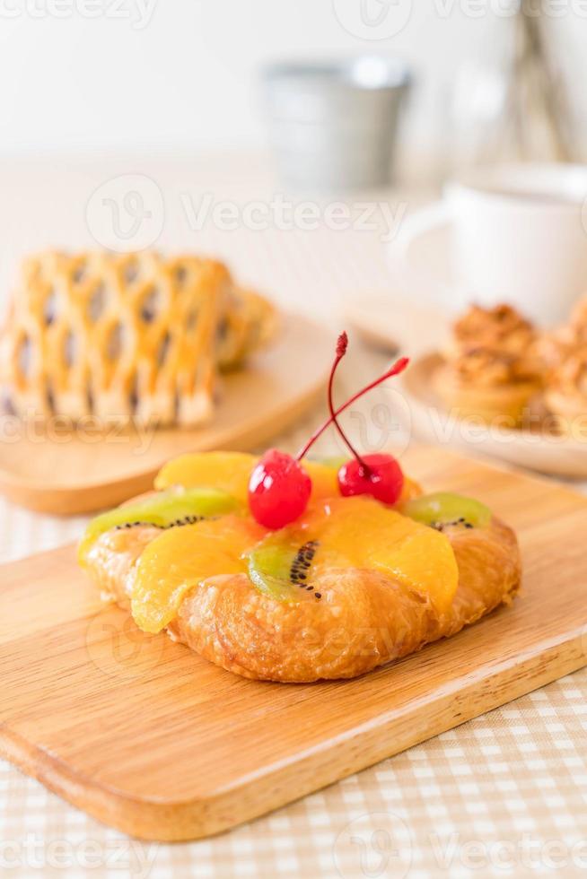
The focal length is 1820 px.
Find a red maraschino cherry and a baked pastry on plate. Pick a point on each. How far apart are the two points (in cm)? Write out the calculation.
Red maraschino cherry: at (295, 483), depth: about 45.3 cm
Baked pastry on plate: at (302, 562), depth: about 44.3 cm
Difference across the image: about 1.9 cm
Depth difference = 45.3 - 44.3 = 1.0 cm
Distance = sqrt(difference across the image^2 + depth difference^2) = sqrt(1.9^2 + 1.0^2) = 2.1 cm
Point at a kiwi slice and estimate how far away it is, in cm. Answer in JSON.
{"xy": [161, 511], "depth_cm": 46.7}
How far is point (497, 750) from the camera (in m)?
0.417
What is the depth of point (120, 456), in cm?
56.4
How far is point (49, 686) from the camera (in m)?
0.426
